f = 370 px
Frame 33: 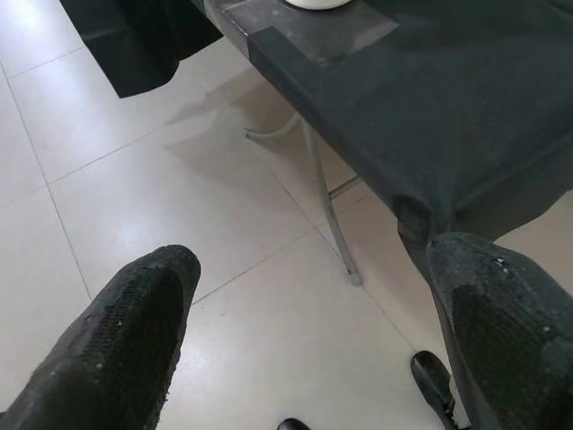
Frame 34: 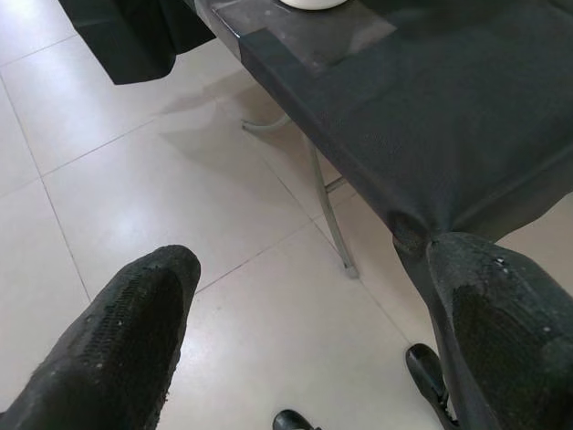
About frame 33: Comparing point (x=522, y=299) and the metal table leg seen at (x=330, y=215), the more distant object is the metal table leg seen at (x=330, y=215).
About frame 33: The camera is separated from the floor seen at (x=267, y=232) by 38.4 inches.
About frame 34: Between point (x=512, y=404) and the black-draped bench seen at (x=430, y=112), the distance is 7.9 inches.
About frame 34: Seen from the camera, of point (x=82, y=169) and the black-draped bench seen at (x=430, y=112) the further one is point (x=82, y=169).
